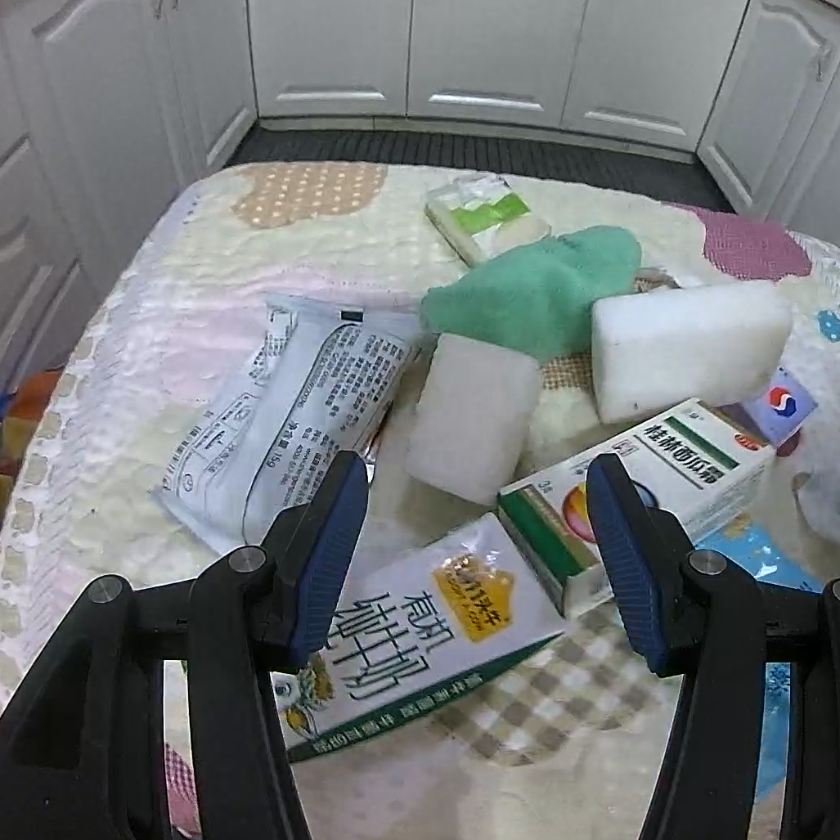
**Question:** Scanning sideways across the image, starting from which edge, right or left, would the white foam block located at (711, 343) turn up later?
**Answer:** left

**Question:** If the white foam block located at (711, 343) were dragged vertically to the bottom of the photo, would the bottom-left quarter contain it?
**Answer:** no

